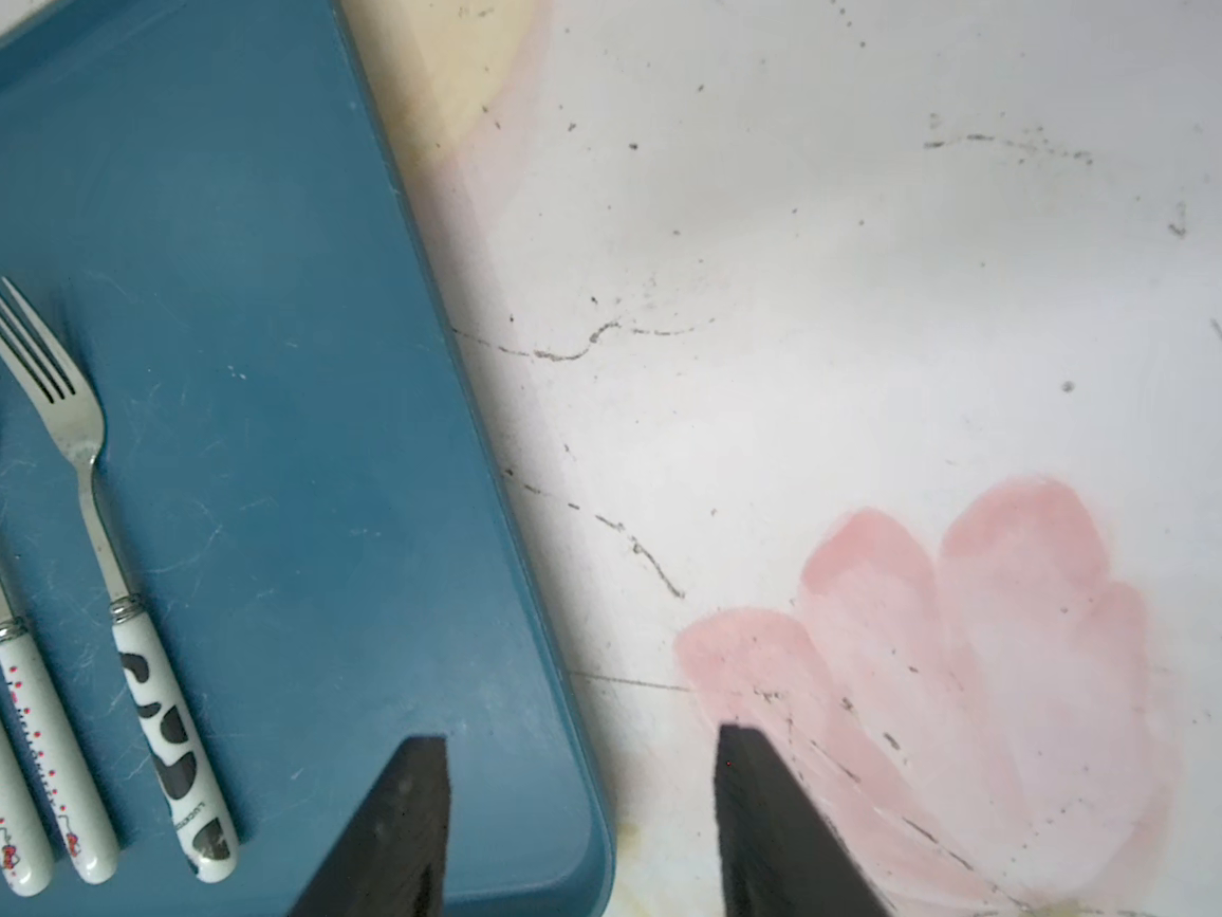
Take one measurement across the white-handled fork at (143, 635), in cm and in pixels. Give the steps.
True size: about 18.9 cm
Edge pixels: (4, 280), (235, 867)
Apparent size = sqrt((235 - 4)^2 + (867 - 280)^2) = 631 px
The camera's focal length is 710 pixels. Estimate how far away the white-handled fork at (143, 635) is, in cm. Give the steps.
Distance = focal length * true size / apparent size = 710 * 18.9 / 631 = 21.3 cm
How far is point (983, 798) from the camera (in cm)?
16.9
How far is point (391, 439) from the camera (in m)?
0.195
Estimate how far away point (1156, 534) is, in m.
0.150
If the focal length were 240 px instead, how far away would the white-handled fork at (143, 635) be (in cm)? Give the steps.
Distance = focal length * true size / apparent size = 240 * 18.9 / 631 = 7.2 cm
